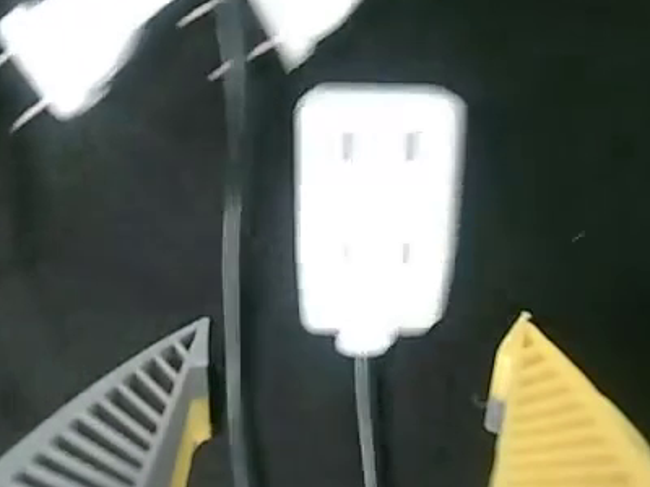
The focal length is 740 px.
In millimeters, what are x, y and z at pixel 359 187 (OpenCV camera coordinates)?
(7, -12, 158)

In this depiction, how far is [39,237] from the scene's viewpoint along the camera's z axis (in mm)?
165

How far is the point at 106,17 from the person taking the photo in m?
0.139

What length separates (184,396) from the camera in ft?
0.354

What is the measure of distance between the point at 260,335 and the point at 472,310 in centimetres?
4.8

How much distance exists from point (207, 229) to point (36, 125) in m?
0.045

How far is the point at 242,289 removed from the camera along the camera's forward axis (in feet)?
0.551

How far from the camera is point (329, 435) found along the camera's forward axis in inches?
6.94

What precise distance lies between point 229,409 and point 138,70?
8.1cm

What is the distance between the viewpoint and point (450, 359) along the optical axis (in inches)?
6.81

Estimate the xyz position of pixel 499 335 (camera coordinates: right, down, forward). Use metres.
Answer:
(0.039, 0.021, 0.172)

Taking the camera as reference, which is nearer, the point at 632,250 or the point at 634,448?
the point at 634,448

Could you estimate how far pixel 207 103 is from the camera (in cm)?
16.0

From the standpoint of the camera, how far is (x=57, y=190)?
0.163 meters

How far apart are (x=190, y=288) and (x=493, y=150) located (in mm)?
74

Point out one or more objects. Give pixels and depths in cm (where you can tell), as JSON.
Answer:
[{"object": "white outlet socket", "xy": [379, 213], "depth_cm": 15.9}, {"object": "thin black cord", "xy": [233, 255]}]

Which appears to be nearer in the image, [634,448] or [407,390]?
[634,448]
